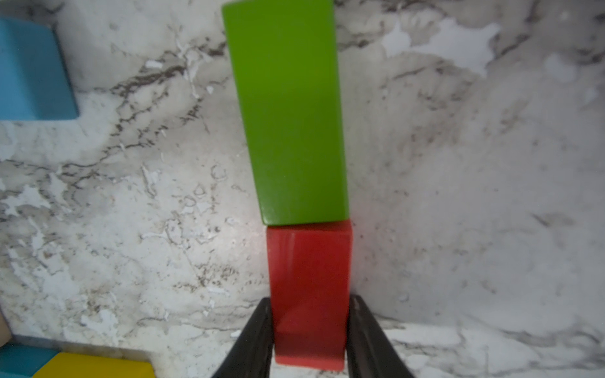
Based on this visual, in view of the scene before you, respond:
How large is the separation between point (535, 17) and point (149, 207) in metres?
0.147

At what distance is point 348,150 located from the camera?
0.078 meters

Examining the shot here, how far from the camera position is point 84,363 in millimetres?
126

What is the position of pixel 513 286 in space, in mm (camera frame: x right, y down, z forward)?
(84, 36, 85)

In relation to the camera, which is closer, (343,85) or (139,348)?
(343,85)

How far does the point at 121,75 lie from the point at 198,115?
0.101 ft

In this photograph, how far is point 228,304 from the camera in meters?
0.106

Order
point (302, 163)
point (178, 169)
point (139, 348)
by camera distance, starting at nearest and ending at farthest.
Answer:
point (302, 163) < point (178, 169) < point (139, 348)

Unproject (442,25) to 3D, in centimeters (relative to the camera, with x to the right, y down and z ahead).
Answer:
(4.1, -4.5, 6.4)

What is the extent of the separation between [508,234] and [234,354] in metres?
0.102

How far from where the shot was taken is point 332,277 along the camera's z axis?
0.248 ft

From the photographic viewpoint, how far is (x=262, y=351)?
2.96 inches

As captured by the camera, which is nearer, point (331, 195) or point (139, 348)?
point (331, 195)

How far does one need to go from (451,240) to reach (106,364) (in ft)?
0.618

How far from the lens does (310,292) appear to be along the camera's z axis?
3.08 inches

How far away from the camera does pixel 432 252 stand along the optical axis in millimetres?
85

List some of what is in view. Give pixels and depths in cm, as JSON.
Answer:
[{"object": "green block", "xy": [288, 112], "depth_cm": 6.2}, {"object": "red block", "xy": [309, 263], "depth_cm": 7.5}]

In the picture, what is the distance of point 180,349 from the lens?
0.120m
